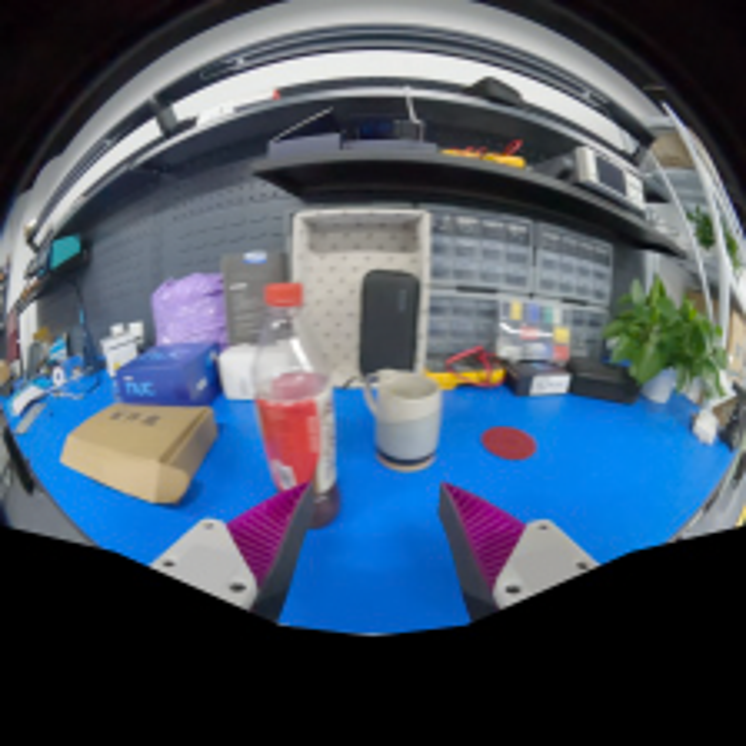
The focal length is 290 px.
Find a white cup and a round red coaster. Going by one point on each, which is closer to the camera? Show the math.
White cup: pixel (407, 407), depth ≈ 32.5 cm
Round red coaster: pixel (511, 444), depth ≈ 40.2 cm
Depths: 32.5 < 40.2
Closer to the camera: white cup
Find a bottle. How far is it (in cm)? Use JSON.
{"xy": [291, 377], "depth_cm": 20.5}
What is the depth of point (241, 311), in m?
0.556
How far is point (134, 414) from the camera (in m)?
0.324
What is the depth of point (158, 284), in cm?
78.1
